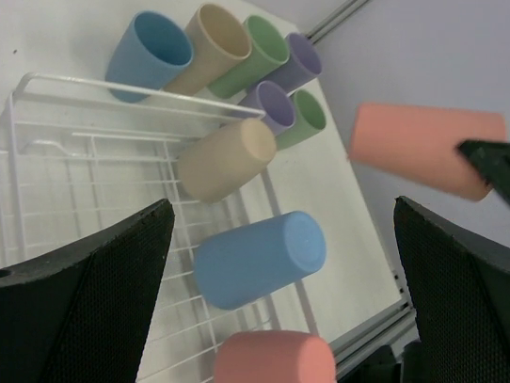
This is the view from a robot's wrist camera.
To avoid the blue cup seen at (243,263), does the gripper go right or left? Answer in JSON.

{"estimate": "right"}

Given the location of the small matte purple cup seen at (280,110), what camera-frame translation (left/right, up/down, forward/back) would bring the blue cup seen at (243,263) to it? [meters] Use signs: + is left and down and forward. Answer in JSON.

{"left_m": -0.034, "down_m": -0.177, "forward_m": 0.219}

